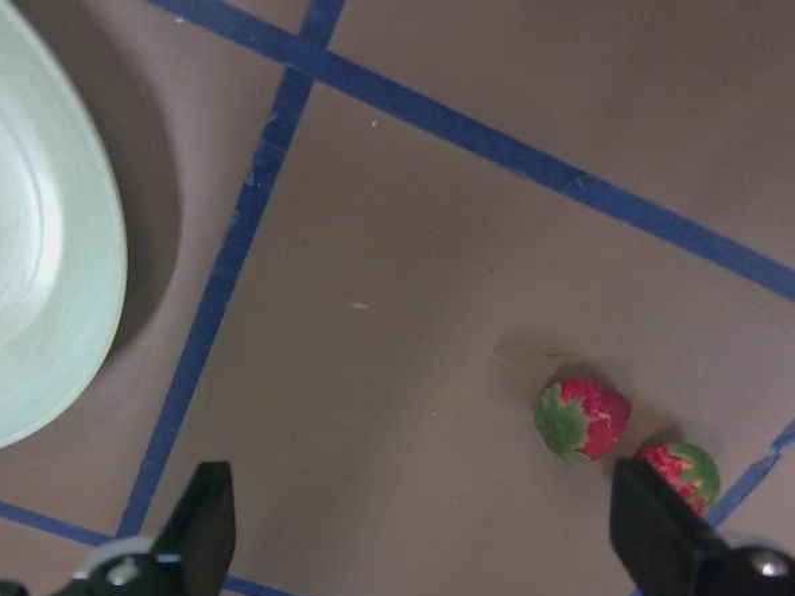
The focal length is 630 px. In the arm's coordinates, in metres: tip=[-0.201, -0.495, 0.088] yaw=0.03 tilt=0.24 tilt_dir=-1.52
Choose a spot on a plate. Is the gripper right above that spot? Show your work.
Plate: at (30, 250)
Spot straight below the gripper: (407, 322)
Gap right in the picture: about -0.133 m
Gap up in the picture: about 0.033 m
Picture right, in the arm's axes = (cos(yaw), sin(yaw)) = (cos(0.03), sin(0.03)) = (1.000, 0.030)
Picture up, in the arm's axes = (-sin(yaw), cos(yaw)) = (-0.030, 1.000)
Move = gap right * picture right + gap up * picture up = -0.133 * (1.000, 0.030) + 0.033 * (-0.030, 1.000) = (-0.134, 0.029) m
New position = tip + move = (-0.201, -0.495) + (-0.134, 0.029) = (-0.335, -0.466) m
Distance to move = sqrt((-0.134)^2 + 0.029^2) = 0.137 m
Lined up (within 0.02 m)? 0.137 >= 0.02, so no
